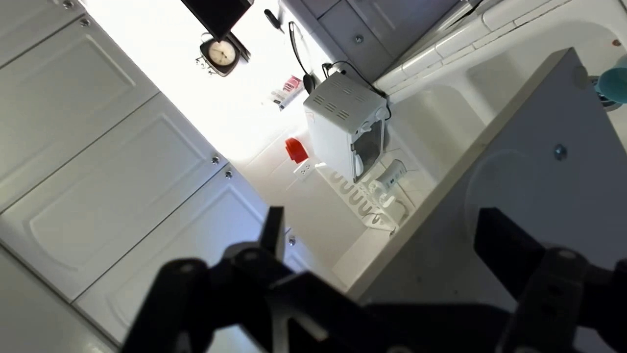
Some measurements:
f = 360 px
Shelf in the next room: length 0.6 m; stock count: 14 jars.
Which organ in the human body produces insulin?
The pancreas
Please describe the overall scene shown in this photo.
The photo shows what appears to be a kitchen, seen at a steep tilt. White panelled doors with small round knobs run along the left, and a bright surface in the middle holds a boxy white appliance and a few small items. A grey panel stands on the right, and parts of a black gripper fill the bottom edge.
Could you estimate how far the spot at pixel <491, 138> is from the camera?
17.3 cm
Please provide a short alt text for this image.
A tilted view of a pale room with white panelled doors and a bright worktop, seen past a dark gripper.
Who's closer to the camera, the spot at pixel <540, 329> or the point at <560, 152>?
the spot at pixel <540, 329>
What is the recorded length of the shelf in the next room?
The shelf in the next room is recorded as 0.6 m long.
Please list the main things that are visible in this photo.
Cabinet doors, white appliance, cables, round dial, red object, black gripper
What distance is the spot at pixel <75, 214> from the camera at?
117.8 cm
